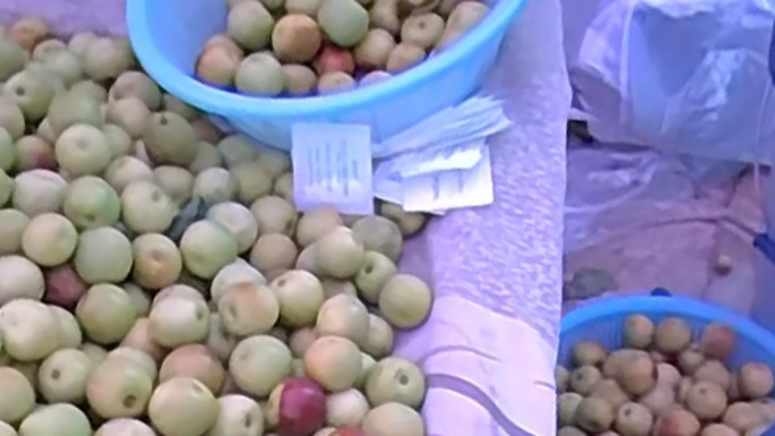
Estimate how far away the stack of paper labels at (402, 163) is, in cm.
60.1
